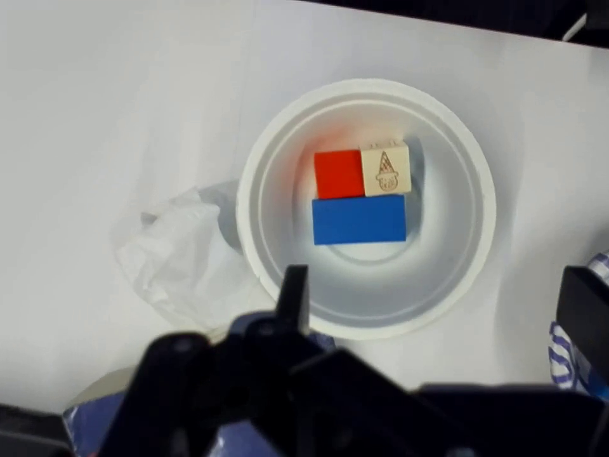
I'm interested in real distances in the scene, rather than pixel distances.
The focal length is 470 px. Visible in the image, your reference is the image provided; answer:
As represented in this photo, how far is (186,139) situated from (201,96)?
1.33 inches

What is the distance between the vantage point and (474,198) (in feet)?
0.917

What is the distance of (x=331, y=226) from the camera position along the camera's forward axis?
307mm

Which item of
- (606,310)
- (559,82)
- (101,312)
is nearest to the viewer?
(606,310)

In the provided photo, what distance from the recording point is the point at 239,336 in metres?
0.116

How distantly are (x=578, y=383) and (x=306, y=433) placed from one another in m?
0.272

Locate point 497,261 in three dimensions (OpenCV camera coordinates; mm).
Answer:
(138, 24, 322)

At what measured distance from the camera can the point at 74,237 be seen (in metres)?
0.379

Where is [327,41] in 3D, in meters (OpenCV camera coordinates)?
(0.017, -0.135, 0.336)

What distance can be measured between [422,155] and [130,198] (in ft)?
0.727

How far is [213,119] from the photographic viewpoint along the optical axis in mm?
353

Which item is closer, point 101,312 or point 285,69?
point 285,69

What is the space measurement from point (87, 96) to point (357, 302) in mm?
257

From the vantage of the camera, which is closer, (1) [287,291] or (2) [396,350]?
(1) [287,291]

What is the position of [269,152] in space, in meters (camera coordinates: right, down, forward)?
(-0.022, -0.048, 0.294)

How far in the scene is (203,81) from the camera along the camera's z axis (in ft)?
1.159

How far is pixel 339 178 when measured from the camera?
11.93 inches

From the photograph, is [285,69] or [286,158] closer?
[286,158]

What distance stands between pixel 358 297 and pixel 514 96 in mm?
178

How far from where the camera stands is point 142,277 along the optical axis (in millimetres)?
342

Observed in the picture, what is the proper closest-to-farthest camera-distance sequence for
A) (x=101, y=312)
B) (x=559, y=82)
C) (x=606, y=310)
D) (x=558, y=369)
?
(x=606, y=310), (x=558, y=369), (x=559, y=82), (x=101, y=312)

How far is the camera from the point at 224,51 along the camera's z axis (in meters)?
0.349

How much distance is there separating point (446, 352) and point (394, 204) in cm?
12.0
